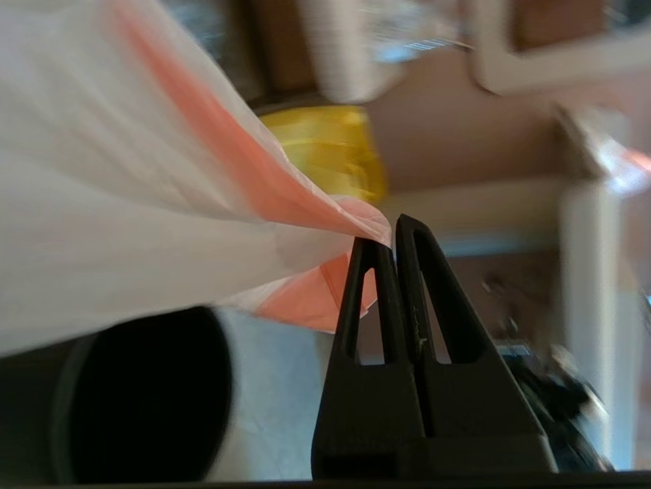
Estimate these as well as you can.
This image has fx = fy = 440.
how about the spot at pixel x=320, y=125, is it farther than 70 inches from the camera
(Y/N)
N.
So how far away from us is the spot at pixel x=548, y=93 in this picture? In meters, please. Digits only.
1.036
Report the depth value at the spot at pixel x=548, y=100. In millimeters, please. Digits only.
1042
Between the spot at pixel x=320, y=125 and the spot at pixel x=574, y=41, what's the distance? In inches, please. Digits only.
25.3
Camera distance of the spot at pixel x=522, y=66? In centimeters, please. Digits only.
102.7
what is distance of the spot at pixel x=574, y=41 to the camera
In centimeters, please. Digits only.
97.0
